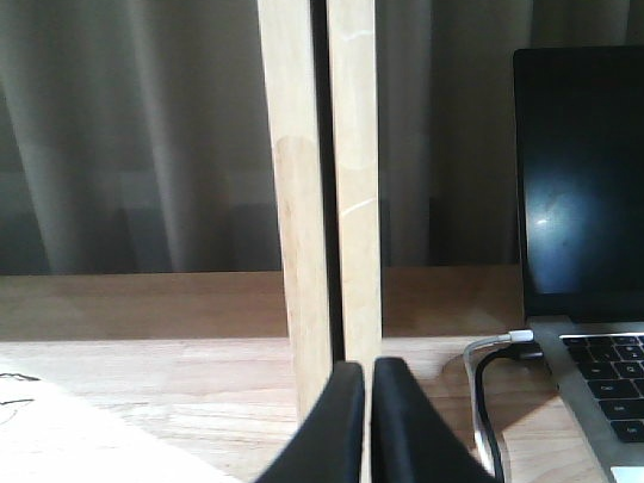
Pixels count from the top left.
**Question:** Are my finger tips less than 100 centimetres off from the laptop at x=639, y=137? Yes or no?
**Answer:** Yes.

